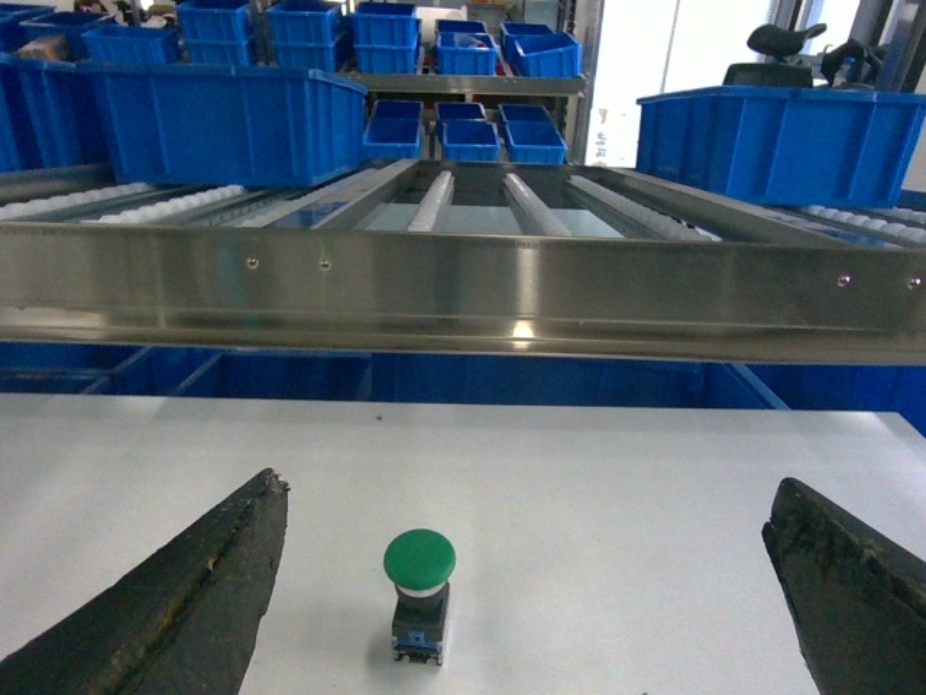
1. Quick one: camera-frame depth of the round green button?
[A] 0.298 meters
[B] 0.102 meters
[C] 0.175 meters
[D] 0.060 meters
A
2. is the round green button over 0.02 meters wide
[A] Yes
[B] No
A
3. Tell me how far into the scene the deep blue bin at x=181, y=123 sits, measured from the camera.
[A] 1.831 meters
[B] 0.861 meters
B
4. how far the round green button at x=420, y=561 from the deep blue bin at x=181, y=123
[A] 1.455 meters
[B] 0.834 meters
B
